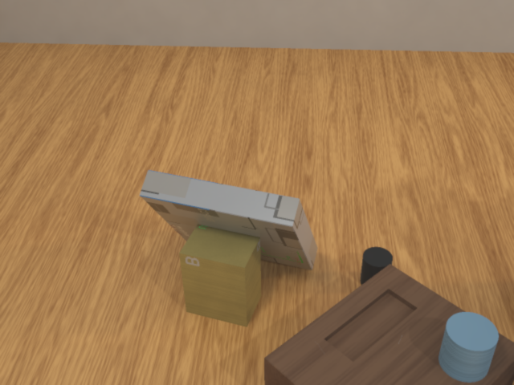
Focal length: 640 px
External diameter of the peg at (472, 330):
0.03 meters
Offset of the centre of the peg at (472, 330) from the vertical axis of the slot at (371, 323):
0.06 meters
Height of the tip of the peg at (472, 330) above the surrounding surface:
0.03 meters
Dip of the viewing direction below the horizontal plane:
37°
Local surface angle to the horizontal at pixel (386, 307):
0°
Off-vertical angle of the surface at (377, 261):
89°
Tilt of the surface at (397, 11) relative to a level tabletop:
90°
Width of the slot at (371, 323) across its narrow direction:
0.02 meters
